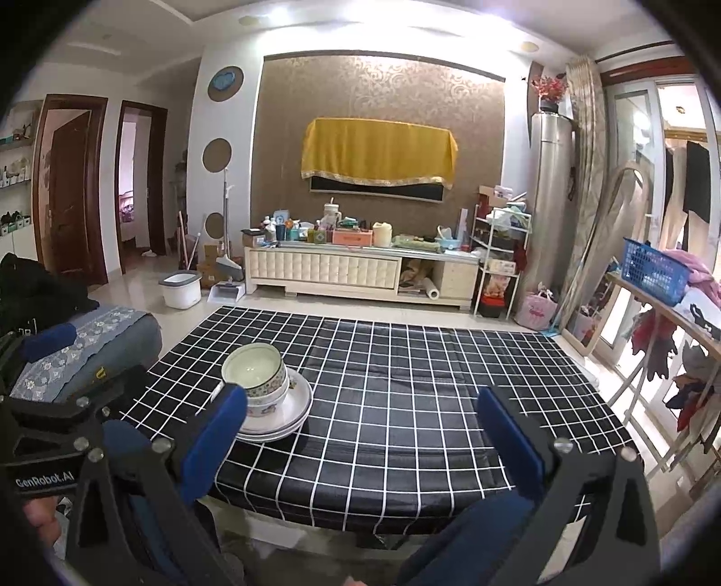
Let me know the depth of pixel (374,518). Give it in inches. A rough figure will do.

12 inches

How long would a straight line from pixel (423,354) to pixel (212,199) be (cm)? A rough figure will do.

230 centimetres

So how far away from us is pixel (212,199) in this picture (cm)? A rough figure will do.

209 centimetres

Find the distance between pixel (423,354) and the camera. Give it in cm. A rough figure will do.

69 centimetres

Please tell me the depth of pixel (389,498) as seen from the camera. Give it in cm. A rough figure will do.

33 centimetres

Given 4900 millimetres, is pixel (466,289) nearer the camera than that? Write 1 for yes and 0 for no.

1

